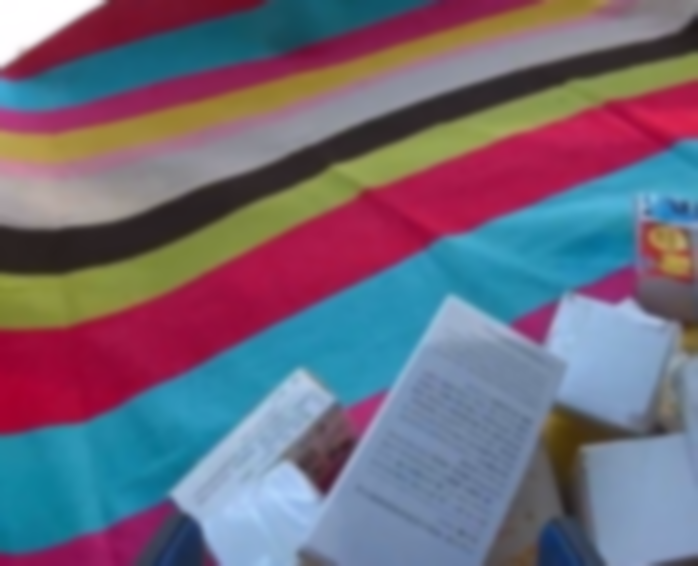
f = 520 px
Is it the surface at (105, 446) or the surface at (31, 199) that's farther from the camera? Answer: surface at (31, 199)
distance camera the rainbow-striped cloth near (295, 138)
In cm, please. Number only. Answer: 38.1
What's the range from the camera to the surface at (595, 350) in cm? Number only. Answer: 15.5
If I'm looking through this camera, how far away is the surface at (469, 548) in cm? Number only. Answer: 10.6
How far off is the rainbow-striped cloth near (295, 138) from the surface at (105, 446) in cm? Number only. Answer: 25.6
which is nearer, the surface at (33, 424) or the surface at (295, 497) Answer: surface at (295, 497)
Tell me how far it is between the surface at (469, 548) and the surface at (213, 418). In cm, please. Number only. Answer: 15.1
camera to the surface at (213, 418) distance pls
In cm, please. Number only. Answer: 22.6
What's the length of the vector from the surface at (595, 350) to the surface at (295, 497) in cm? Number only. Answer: 10.8
